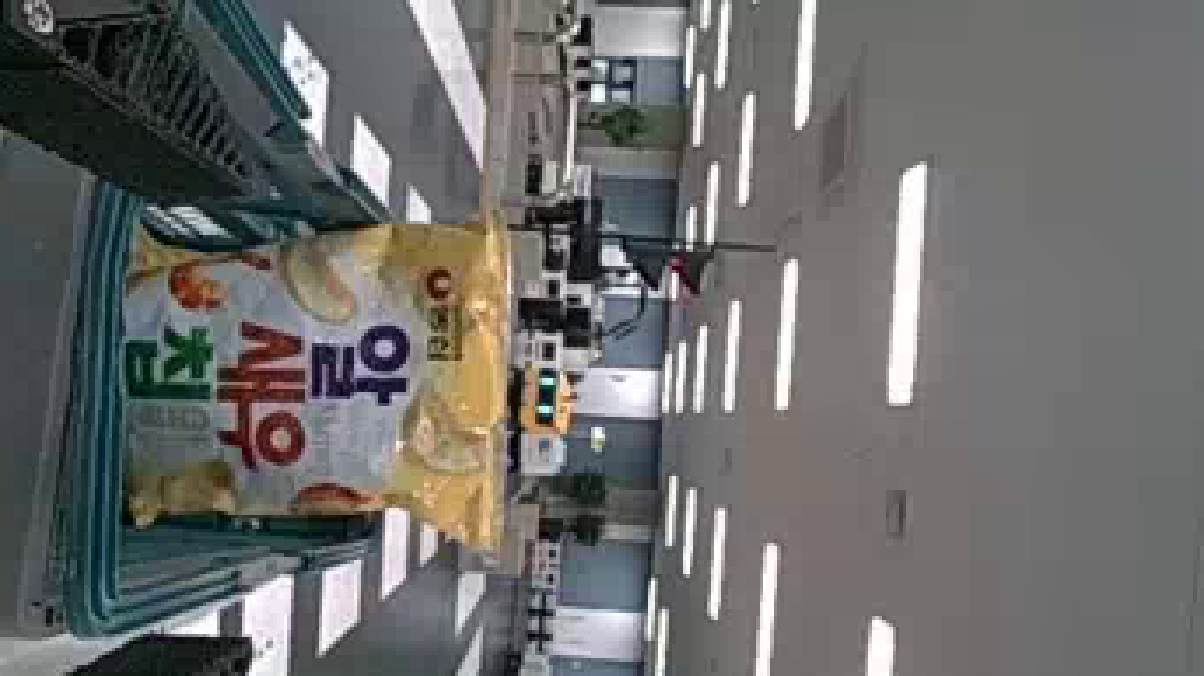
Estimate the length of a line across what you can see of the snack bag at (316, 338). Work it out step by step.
Real size ≈ 14.9 cm
Opposite edges: (316, 239), (316, 513)
Size in the image = 513 − 239 = 274 px
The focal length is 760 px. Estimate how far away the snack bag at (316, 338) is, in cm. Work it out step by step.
Distance = focal length × real size ÷ size in the image = 760 × 14.9 ÷ 274 = 41.3 cm
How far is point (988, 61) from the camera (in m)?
3.42
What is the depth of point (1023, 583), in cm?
280.8
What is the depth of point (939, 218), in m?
3.76
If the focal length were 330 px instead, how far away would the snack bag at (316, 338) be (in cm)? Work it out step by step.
Distance = focal length × real size ÷ size in the image = 330 × 14.9 ÷ 274 = 17.9 cm
